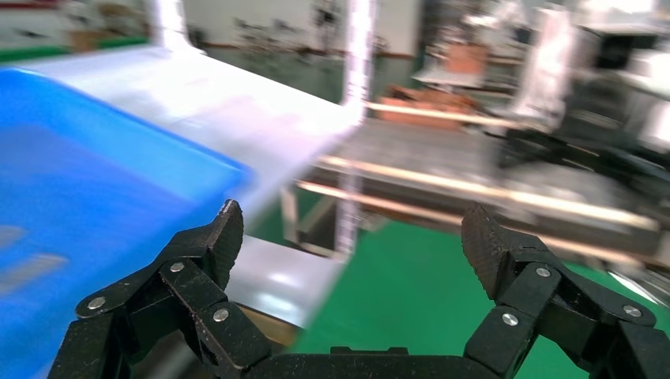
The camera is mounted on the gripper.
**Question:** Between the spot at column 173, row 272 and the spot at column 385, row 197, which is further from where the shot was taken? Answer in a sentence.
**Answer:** The spot at column 385, row 197 is deeper.

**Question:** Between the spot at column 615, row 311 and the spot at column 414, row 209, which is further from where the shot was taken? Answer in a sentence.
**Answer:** The spot at column 414, row 209 is deeper.

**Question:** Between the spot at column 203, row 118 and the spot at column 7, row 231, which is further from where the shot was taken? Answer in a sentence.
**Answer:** The spot at column 203, row 118 is deeper.

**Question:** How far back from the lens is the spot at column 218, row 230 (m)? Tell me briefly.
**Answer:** 0.129 m.

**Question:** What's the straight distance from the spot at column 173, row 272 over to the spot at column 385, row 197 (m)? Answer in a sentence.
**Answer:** It comes to 1.031 m.

